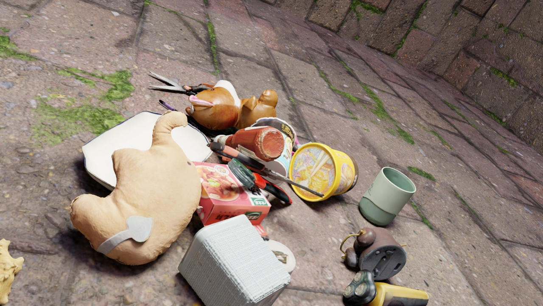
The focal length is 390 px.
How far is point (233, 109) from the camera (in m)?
0.790
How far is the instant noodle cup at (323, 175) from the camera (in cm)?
82.3
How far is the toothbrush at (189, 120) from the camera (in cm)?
85.0
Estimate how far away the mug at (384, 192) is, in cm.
85.4
